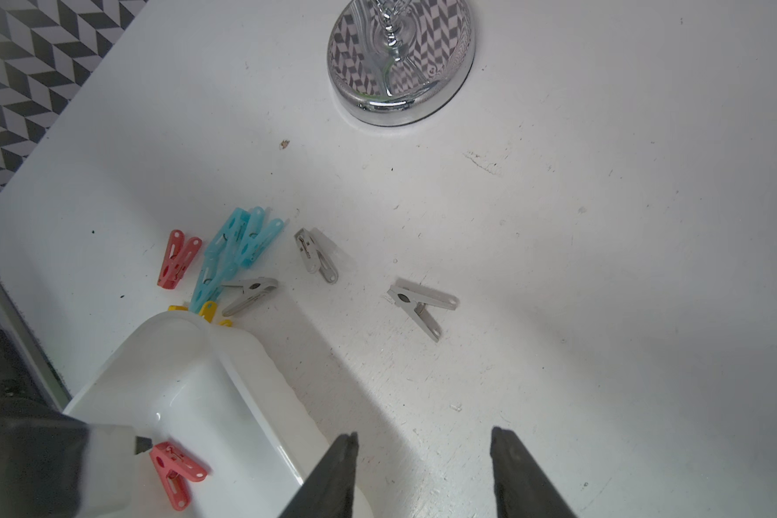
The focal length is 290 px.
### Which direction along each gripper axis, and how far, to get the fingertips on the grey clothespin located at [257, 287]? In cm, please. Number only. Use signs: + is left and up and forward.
(13.3, -4.5, 17.0)

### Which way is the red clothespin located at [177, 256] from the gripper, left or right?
left

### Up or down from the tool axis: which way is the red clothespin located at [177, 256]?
down

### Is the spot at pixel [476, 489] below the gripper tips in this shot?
yes

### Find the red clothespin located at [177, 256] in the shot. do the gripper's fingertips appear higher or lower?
lower

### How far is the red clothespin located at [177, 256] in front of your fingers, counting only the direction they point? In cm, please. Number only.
20.2

